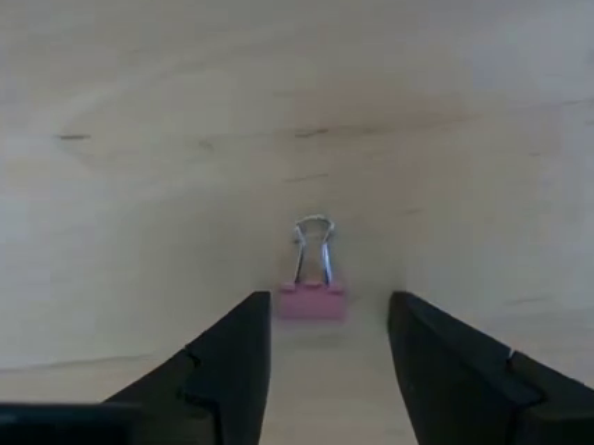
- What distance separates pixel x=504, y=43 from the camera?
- 9.3 cm
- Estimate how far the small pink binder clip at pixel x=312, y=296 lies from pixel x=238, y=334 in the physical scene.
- 3.2 cm
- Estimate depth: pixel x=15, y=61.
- 9.5 cm
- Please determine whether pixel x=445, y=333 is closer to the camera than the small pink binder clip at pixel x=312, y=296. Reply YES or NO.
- YES
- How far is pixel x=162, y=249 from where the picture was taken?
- 10.5 cm
